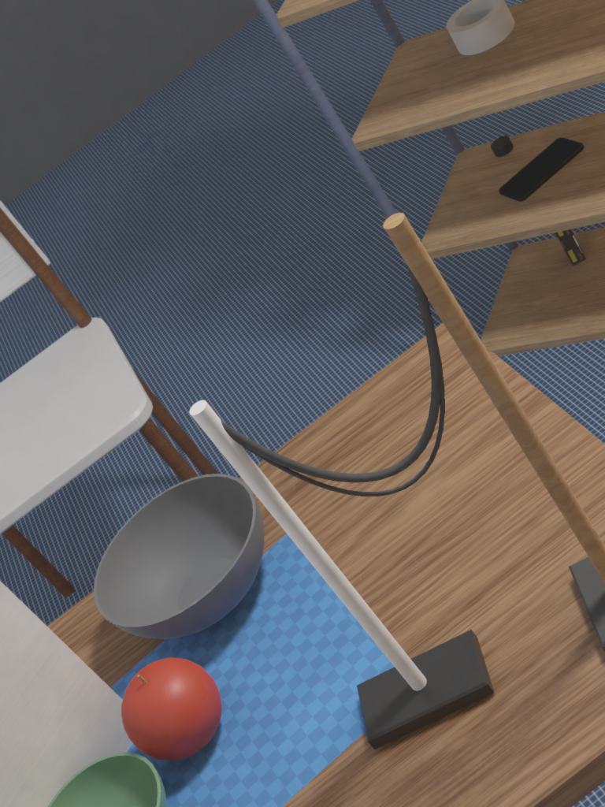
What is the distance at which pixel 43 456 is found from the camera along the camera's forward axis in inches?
87.76

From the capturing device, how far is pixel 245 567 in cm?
117.5

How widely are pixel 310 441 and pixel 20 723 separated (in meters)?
0.42

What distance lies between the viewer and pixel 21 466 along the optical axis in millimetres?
2245

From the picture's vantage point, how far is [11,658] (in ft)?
3.54

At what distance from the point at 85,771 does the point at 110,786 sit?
2.5 centimetres

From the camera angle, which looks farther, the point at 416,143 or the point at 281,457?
the point at 416,143

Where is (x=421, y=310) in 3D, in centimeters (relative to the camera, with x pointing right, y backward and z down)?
(7.4, -83.0, -5.8)

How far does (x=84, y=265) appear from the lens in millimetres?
3869

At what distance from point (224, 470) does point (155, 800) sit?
168.4 centimetres

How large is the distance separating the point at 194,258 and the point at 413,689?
8.540 feet

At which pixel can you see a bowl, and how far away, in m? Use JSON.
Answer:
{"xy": [182, 559], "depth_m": 1.302}

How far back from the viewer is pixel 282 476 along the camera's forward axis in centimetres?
133.3

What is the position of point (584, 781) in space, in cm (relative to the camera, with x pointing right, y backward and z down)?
(19.6, -92.6, 26.2)

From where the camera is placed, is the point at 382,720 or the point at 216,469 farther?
the point at 216,469

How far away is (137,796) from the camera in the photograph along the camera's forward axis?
3.635ft

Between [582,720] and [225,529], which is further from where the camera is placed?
[225,529]

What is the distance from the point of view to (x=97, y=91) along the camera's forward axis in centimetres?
450.8
